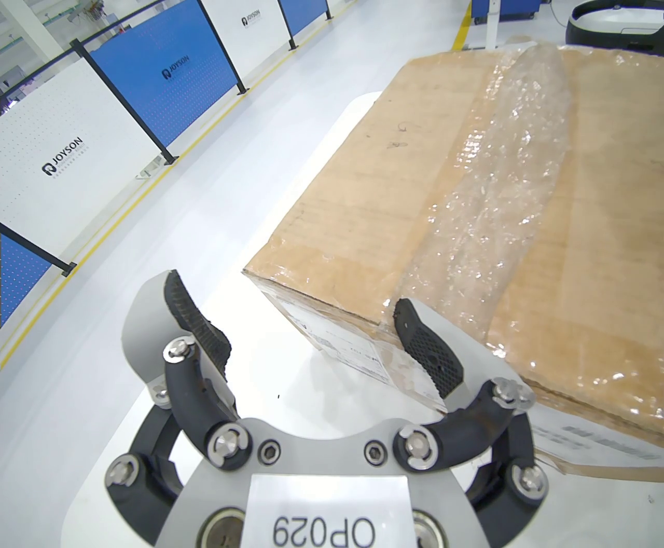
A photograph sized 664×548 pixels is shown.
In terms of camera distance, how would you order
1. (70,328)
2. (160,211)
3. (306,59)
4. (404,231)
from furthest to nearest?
(306,59) → (160,211) → (70,328) → (404,231)

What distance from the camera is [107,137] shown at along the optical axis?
6.747 feet

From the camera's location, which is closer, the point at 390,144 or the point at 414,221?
the point at 414,221

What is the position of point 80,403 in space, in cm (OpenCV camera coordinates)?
(-122.5, 62.3, 116.2)

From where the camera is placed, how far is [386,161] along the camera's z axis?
0.181 metres

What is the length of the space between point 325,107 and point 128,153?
1.889m

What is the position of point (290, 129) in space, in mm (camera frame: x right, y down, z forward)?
(-272, -1300, 2114)

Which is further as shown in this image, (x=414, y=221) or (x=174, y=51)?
(x=174, y=51)

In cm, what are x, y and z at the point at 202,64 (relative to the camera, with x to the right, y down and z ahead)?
(-130.5, -235.6, 255.0)

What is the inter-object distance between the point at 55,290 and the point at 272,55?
394.5 centimetres

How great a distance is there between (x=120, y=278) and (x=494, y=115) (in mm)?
2132

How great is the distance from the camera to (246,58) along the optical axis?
9.723 feet

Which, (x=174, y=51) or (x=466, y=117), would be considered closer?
(x=466, y=117)

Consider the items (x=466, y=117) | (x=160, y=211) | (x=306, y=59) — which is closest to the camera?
(x=466, y=117)

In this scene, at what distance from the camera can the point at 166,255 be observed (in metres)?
1.644

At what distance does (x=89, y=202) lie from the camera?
81.29 inches

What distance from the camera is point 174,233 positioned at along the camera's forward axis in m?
1.764

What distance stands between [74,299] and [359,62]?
3389 millimetres

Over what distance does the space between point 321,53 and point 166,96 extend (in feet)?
6.597

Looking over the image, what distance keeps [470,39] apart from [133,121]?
3.237 m

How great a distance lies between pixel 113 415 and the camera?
42.06 inches

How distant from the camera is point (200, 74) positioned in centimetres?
257.6

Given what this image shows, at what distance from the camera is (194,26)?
235.5cm
